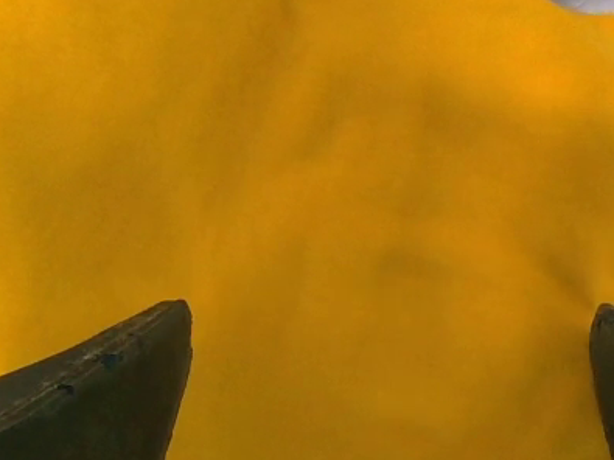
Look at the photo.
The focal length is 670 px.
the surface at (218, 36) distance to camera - 184 millimeters.
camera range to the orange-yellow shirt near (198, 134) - 185 millimeters.
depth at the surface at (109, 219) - 188 millimeters.
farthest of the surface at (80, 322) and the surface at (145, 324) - The surface at (80, 322).
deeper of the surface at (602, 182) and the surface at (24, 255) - The surface at (24, 255).
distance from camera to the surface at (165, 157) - 186 millimeters.
